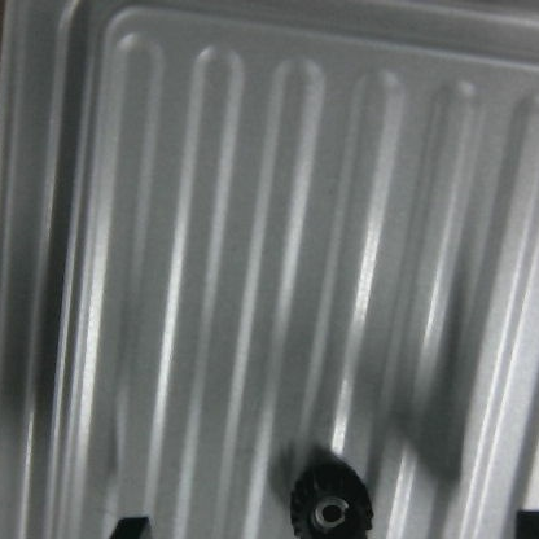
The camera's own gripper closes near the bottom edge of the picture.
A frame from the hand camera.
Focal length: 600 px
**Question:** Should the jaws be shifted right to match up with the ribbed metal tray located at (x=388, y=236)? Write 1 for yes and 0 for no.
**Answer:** 1

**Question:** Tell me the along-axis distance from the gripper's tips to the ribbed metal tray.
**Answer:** In the pointing direction, the distance still to close between the jaws and the ribbed metal tray is 0.6 cm.

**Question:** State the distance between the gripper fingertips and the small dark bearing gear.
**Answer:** The straight-line distance between the gripper tips and the small dark bearing gear is 0.4 cm.

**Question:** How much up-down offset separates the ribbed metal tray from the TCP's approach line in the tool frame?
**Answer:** For the arm to point straight at the ribbed metal tray, its up/down shift in the gripper's own frame is 7.7 cm up.

